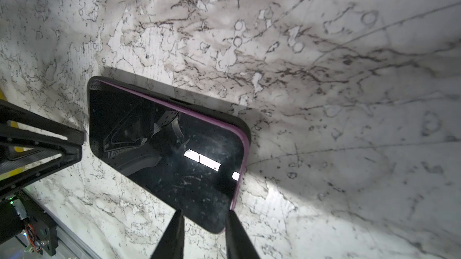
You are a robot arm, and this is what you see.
Tell me the horizontal and vertical moves to align the end effector with the phone at x=173, y=153. (in inches) Use a full sentence. To face the phone at x=173, y=153 head-on, the hand should translate 0.8 in to the left and 0.4 in up.
